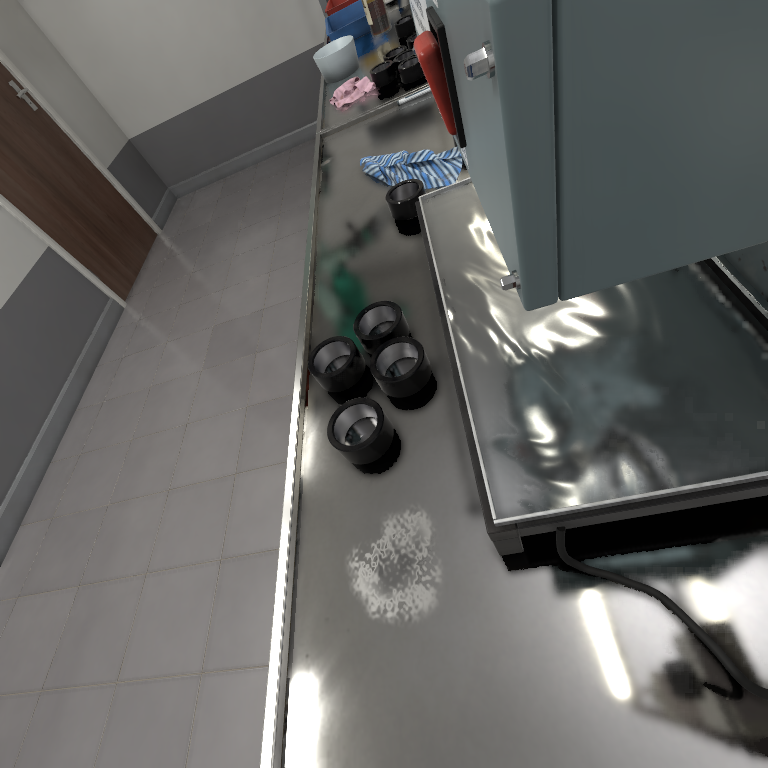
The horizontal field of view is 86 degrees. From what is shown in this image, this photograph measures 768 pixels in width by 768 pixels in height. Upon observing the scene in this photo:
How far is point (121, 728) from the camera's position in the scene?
1.133 metres

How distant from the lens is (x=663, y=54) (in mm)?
88

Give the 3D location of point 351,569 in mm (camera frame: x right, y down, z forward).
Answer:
(-31, 178, 391)

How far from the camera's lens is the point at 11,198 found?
2.124 meters

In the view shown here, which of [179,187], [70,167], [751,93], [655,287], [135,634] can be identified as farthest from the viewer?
[179,187]

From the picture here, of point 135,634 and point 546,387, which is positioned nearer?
point 546,387

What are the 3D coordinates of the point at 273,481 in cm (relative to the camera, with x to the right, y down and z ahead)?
(-39.0, 34.4, 143.5)

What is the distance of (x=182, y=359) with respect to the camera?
2065 mm

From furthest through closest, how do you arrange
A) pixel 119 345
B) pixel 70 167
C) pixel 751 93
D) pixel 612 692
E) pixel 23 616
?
pixel 70 167
pixel 119 345
pixel 23 616
pixel 612 692
pixel 751 93

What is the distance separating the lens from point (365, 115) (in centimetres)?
100.9

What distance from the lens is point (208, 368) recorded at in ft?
6.394

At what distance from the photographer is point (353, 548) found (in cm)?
40.2

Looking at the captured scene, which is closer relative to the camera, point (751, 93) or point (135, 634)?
point (751, 93)

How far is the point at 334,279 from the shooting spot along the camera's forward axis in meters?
0.673

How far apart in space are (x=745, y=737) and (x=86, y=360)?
2.785 meters

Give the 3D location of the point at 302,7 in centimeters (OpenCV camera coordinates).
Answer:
(-51.8, -239.2, 258.6)

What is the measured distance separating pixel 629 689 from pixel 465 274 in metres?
0.389

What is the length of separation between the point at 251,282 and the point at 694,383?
225.3 cm

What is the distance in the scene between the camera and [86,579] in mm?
1475

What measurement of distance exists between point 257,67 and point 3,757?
3672mm

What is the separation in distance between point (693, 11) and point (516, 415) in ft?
0.931

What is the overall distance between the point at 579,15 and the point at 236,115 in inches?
145.66

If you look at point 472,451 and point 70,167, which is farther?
point 70,167
